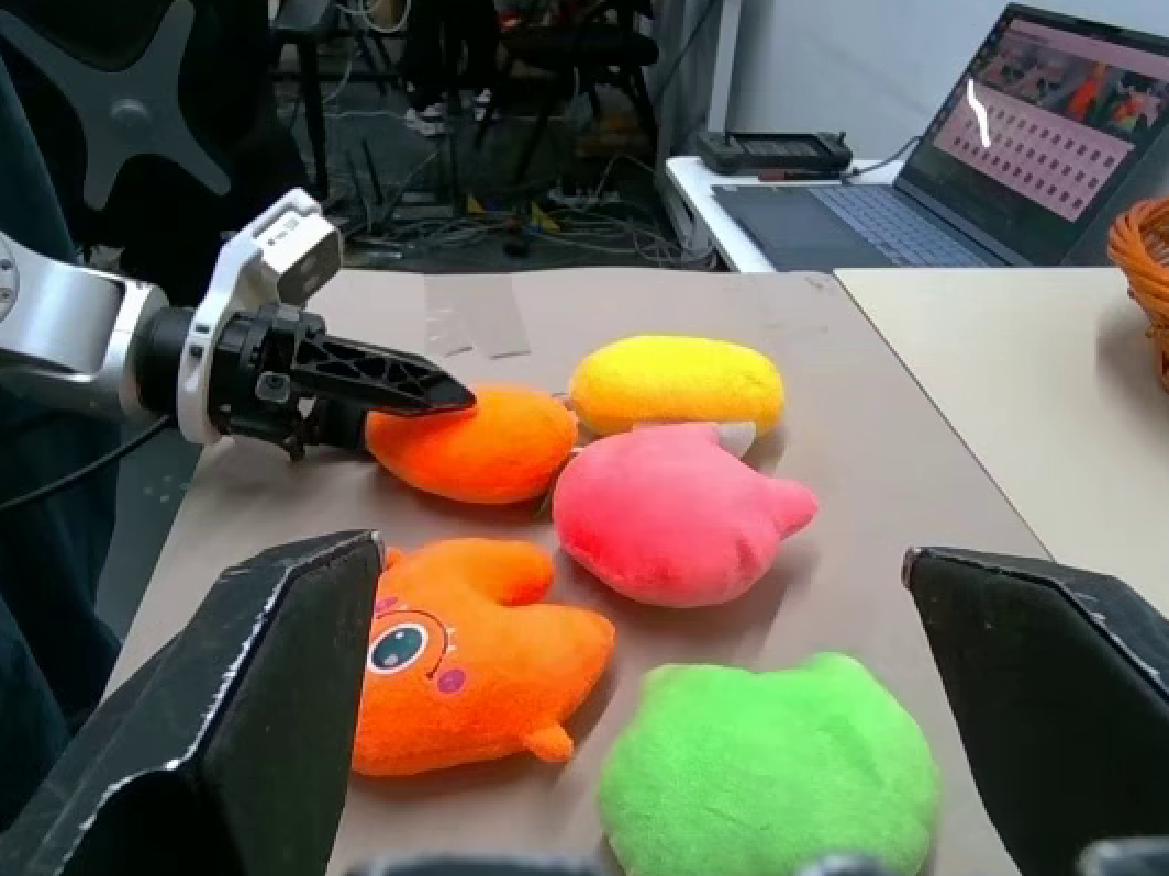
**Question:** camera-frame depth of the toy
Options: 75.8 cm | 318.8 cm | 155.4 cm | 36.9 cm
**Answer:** 36.9 cm

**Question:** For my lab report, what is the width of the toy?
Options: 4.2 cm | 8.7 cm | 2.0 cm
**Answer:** 4.2 cm

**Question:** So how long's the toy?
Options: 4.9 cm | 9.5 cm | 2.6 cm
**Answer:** 9.5 cm

